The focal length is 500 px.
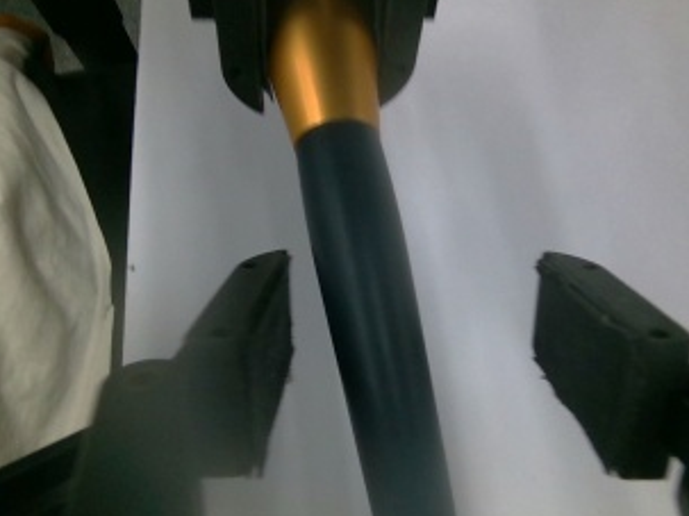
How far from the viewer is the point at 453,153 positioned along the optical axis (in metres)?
0.192

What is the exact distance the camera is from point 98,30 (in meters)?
0.438

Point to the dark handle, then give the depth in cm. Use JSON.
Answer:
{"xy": [371, 326], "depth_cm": 8.2}

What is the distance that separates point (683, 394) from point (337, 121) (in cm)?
7.2

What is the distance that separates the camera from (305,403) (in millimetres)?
179

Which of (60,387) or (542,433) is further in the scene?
(60,387)

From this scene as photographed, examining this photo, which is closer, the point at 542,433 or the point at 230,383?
the point at 230,383

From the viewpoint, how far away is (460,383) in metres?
0.174

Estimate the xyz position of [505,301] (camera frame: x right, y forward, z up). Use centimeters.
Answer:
(5.9, 17.8, -1.6)

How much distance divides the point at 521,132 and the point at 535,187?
0.91 inches

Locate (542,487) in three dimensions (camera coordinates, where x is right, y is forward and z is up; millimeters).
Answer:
(67, 164, -78)

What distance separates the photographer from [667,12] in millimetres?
193

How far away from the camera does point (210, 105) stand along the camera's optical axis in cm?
20.8

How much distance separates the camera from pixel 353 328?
0.083 meters

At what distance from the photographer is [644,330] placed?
6.7 centimetres

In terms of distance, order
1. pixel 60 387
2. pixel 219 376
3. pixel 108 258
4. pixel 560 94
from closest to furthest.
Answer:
1. pixel 219 376
2. pixel 560 94
3. pixel 60 387
4. pixel 108 258

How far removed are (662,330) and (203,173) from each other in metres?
0.174

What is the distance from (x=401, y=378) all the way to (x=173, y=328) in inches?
5.18
